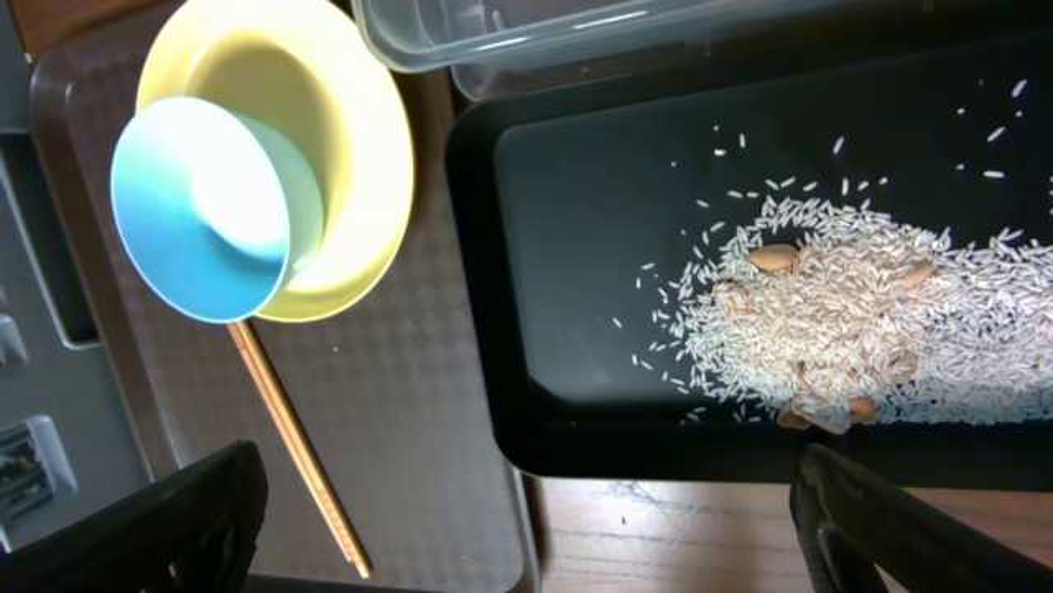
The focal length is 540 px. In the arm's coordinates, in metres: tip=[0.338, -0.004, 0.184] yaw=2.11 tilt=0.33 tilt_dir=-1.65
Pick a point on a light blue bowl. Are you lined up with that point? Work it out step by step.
Light blue bowl: pixel (214, 186)
Going straight down, the gripper lands at: (624, 276)
Error right in the image: about -0.254 m
Error up in the image: about 0.040 m
Image right, in the arm's axes = (cos(yaw), sin(yaw)) = (cos(2.11), sin(2.11)) = (-0.513, 0.858)
Image up, in the arm's axes = (-sin(yaw), cos(yaw)) = (-0.858, -0.513)
Move = error right * image right + error up * image up = -0.254 * (-0.513, 0.858) + 0.040 * (-0.858, -0.513) = (0.096, -0.238) m
Target = tip + move = (0.338, -0.004) + (0.096, -0.238) = (0.434, -0.242) m
Distance to move = sqrt(0.096^2 + (-0.238)^2) = 0.257 m
Lined up (within 0.02 m)? 0.257 >= 0.02, so no
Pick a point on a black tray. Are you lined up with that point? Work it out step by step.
Black tray: pixel (576, 196)
Going straight down, the gripper lands at: (624, 276)
Error right in the image: about -0.026 m
Error up in the image: about 0.040 m
Image right, in the arm's axes = (cos(yaw), sin(yaw)) = (cos(2.11), sin(2.11)) = (-0.513, 0.858)
Image up, in the arm's axes = (-sin(yaw), cos(yaw)) = (-0.858, -0.513)
Move = error right * image right + error up * image up = -0.026 * (-0.513, 0.858) + 0.040 * (-0.858, -0.513) = (-0.021, -0.043) m
Target = tip + move = (0.338, -0.004) + (-0.021, -0.043) = (0.317, -0.047) m
Distance to move = sqrt((-0.021)^2 + (-0.043)^2) = 0.048 m
Lined up (within 0.02 m)? 0.048 >= 0.02, so no
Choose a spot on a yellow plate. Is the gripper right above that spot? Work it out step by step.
Yellow plate: pixel (272, 58)
Going straight down, the gripper lands at: (624, 276)
Error right in the image: about -0.200 m
Error up in the image: about 0.112 m
Image right, in the arm's axes = (cos(yaw), sin(yaw)) = (cos(2.11), sin(2.11)) = (-0.513, 0.858)
Image up, in the arm's axes = (-sin(yaw), cos(yaw)) = (-0.858, -0.513)
Move = error right * image right + error up * image up = -0.200 * (-0.513, 0.858) + 0.112 * (-0.858, -0.513) = (0.007, -0.229) m
Target = tip + move = (0.338, -0.004) + (0.007, -0.229) = (0.345, -0.233) m
Distance to move = sqrt(0.007^2 + (-0.229)^2) = 0.229 m
Lined up (within 0.02 m)? 0.229 >= 0.02, so no
